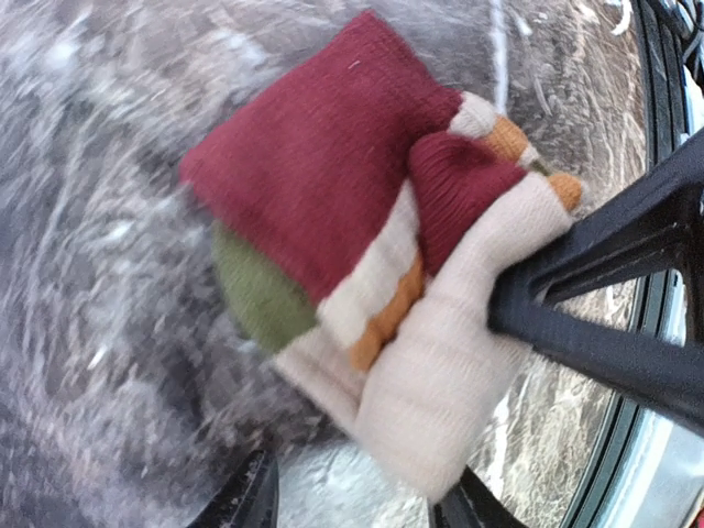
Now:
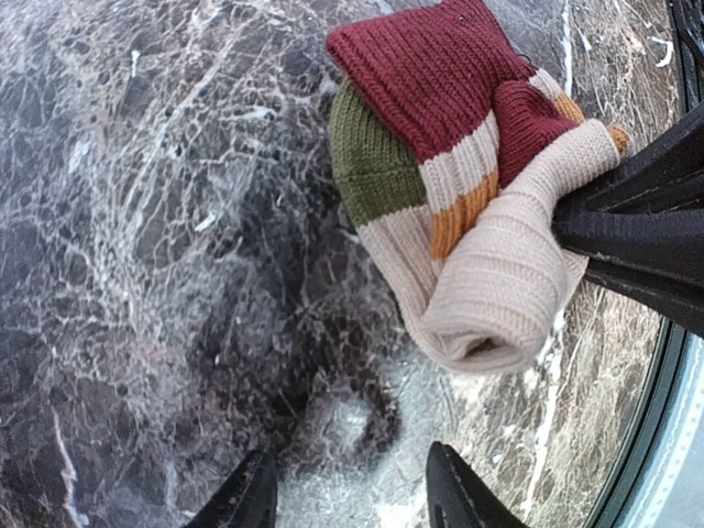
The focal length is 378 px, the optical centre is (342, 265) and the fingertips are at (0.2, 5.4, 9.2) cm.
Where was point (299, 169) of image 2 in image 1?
[177, 283]
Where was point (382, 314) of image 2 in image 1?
[292, 409]
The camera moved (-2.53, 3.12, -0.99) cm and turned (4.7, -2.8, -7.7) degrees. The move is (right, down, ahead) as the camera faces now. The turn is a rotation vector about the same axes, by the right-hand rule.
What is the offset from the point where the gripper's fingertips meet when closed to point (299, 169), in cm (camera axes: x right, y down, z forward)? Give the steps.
Same point in image 1: (177, 283)
Lens distortion: small
Without the rotation = (177, 283) rotated by (-4.7, 2.8, 7.7) degrees = (195, 293)
Parallax in y = 293 - 169 = 124 px
Pixels from centre = 293 - 265 = 28 px
Depth = (focal length * move down - pixels from centre * move ahead) / parallax = (378 * 3.12 - 28 * (-0.99)) / 124 = (1179.36 - (-27.72)) / 124 = 1207.08 / 124 = 9.7 cm
Right of the camera = (x - centre x) * depth / focal length = (299 - 342) * 9.7 / 378 = -1.1 cm
Down from the camera = (y - centre y) * depth / focal length = (169 - 265) * 9.7 / 378 = -2.5 cm
From the fingertips = (right, down, depth) - fingertips = (-1.1, -2.5, 9.7) - (0.2, 5.4, 9.2) = (-1.3, -7.9, 0.5) cm
Between the fingers? no
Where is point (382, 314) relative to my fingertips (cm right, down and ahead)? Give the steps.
Same point in image 1: (292, 409)
Lens distortion: small
Without the rotation = (292, 409) rotated by (-4.7, 2.8, 7.7) degrees = (288, 437)
Parallax in y = 437 - 314 = 123 px
Pixels from centre = 437 - 265 = 172 px
Depth = (focal length * move down - pixels from centre * move ahead) / parallax = (378 * 3.12 - 172 * (-0.99)) / 123 = (1179.36 - (-170.28)) / 123 = 1349.64 / 123 = 11.0 cm
Right of the camera = (x - centre x) * depth / focal length = (382 - 342) * 11.0 / 378 = 1.2 cm
Down from the camera = (y - centre y) * depth / focal length = (314 - 265) * 11.0 / 378 = 1.4 cm
From the fingertips = (right, down, depth) - fingertips = (1.2, 1.4, 11.0) - (0.2, 5.4, 9.2) = (1.0, -4.0, 1.8) cm
Between the fingers? no
